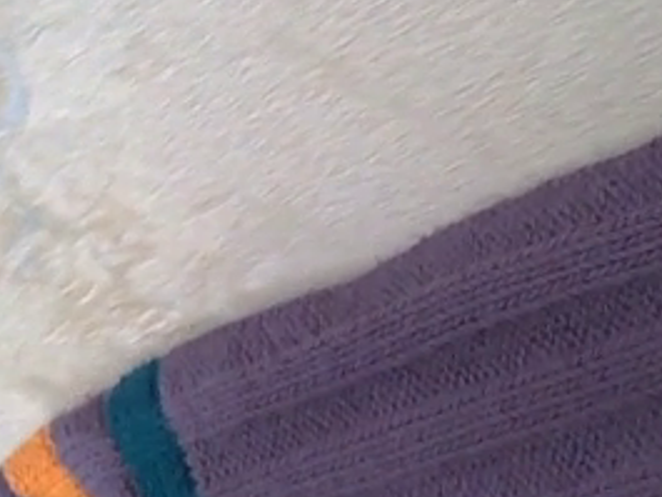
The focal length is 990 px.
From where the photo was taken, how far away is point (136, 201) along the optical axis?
141 mm

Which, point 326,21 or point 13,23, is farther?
point 13,23

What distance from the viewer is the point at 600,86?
0.356ft

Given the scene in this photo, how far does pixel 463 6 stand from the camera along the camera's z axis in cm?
11.7

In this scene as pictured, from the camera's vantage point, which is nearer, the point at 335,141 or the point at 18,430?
the point at 335,141

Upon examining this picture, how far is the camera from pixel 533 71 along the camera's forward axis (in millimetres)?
113

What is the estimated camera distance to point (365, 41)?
124 mm

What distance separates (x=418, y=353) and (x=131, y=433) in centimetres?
4.5

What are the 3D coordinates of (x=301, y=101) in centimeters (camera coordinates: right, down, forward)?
(-0.3, -1.8, 12.8)

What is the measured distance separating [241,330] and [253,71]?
3.4cm

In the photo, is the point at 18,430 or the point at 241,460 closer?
the point at 241,460

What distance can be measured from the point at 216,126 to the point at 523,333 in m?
0.052

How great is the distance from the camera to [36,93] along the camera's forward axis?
0.152 m

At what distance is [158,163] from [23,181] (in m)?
0.026

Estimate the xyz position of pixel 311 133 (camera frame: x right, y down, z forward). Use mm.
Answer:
(-2, -14, 127)

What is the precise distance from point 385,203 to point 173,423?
1.64 inches

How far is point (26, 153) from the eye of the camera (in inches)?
6.01

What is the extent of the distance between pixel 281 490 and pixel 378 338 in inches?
0.93

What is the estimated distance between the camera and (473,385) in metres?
0.110

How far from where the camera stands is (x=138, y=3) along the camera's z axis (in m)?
0.142

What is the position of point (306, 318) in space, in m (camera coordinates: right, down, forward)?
(-0.003, 0.009, 0.125)
